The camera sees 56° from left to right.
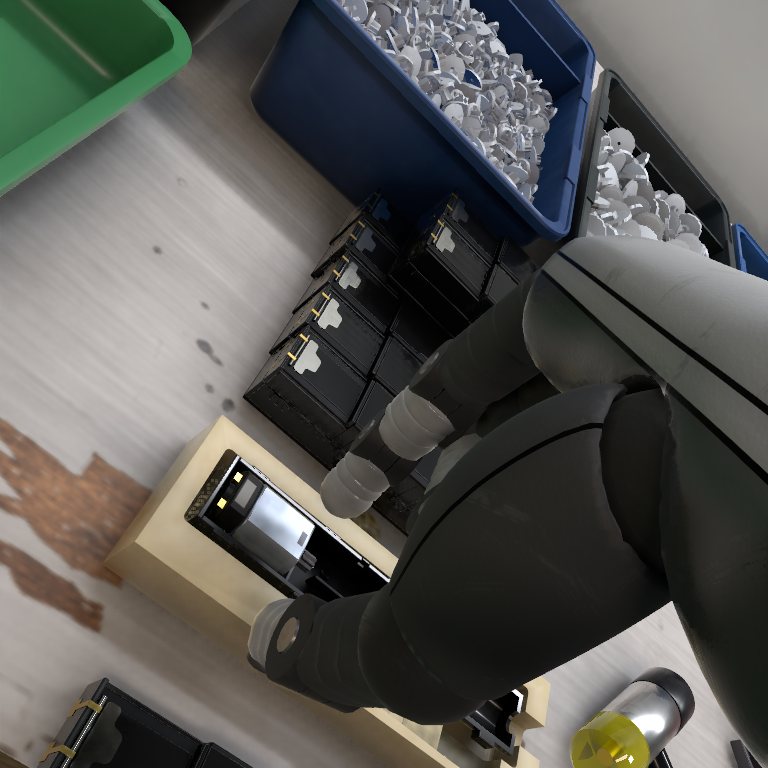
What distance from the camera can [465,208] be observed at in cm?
29.4

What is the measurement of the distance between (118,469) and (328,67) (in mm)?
174

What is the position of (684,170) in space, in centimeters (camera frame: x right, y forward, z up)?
(20.3, 49.3, 14.4)

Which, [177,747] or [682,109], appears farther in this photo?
[682,109]

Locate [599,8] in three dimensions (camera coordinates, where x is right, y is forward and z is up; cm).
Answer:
(20.9, 70.7, 36.4)

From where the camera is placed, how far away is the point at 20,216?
0.708 feet

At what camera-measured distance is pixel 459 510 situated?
0.09 meters

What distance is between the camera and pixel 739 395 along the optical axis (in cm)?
7.1

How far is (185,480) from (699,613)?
0.14m

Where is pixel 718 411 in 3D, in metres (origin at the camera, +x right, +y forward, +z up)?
(0.033, 0.072, -0.003)

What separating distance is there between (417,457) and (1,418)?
10.7 cm

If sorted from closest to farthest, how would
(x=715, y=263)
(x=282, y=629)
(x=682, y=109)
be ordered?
(x=715, y=263), (x=282, y=629), (x=682, y=109)

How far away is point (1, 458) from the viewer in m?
0.18

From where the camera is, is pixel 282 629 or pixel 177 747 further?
pixel 177 747

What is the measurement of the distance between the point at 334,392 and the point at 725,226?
362 millimetres

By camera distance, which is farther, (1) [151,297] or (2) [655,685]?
(2) [655,685]

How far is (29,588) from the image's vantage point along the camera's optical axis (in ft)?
0.57

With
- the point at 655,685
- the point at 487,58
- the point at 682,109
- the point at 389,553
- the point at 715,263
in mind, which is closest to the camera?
the point at 715,263

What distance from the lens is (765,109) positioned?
28.43 inches

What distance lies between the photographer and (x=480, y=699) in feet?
0.33

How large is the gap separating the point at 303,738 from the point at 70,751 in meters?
0.07

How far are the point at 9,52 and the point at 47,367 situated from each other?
4.43 inches

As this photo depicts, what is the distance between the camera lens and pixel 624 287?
0.340 ft
